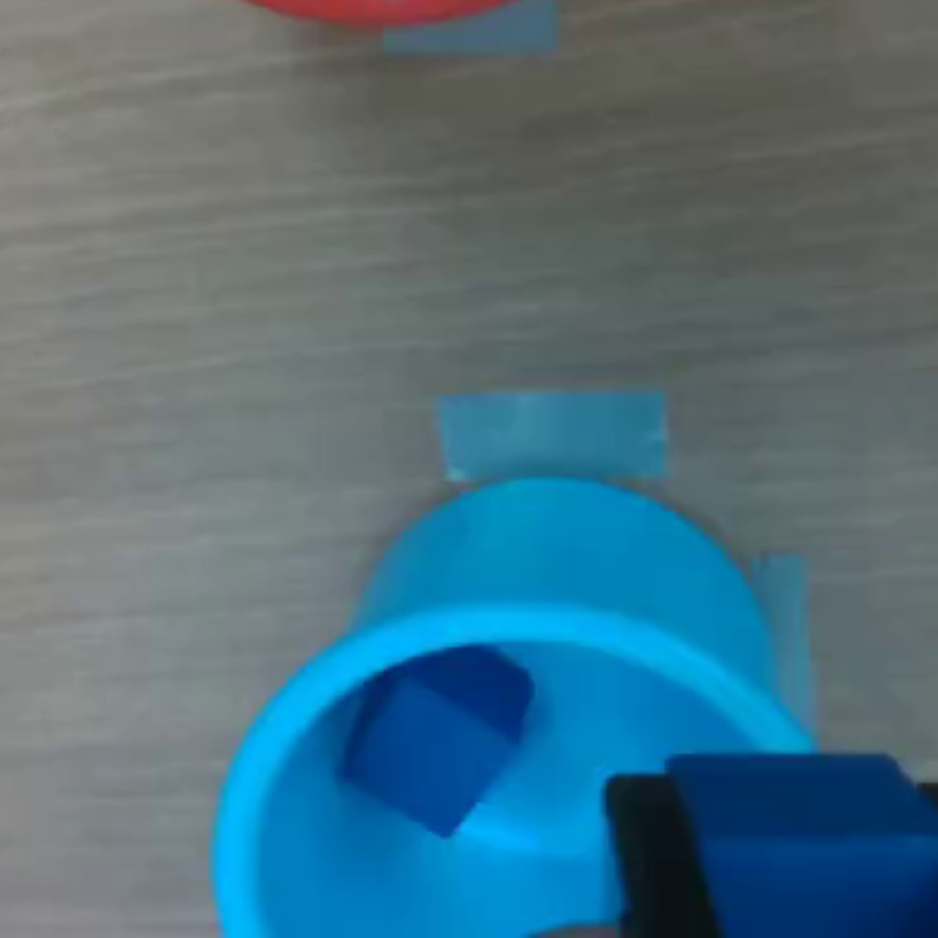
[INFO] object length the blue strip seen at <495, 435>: 4 centimeters
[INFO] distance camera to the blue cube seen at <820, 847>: 15 centimeters
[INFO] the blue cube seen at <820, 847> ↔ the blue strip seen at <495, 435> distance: 15 centimeters
